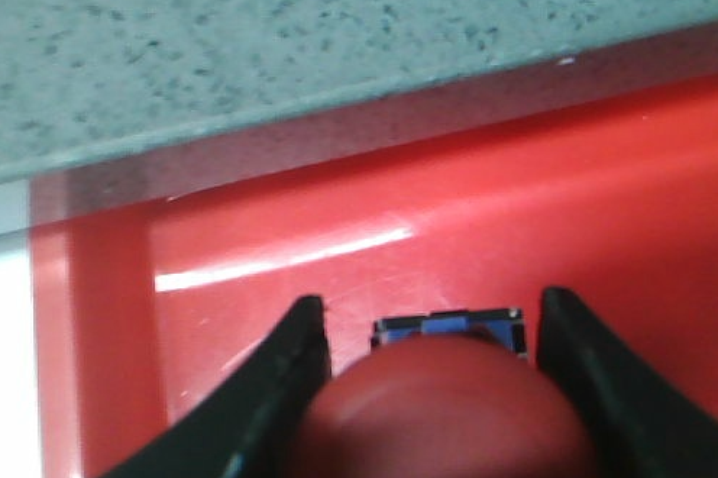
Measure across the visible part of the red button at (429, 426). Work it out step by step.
Real size ≈ 3.3 cm
Edge pixels: (303, 426), (581, 426)
Size in pixels = 581 − 303 = 278 px
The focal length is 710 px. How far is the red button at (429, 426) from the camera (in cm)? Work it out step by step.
Distance from the camera = focal length × real size / size in pixels = 710 × 3.3 / 278 = 8.4 cm
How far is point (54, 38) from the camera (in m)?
0.159
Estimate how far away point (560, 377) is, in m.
0.098
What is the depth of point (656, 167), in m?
0.228
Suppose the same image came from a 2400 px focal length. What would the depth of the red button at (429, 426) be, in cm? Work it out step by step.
Distance from the camera = focal length × real size / size in pixels = 2400 × 3.3 / 278 = 28.5 cm
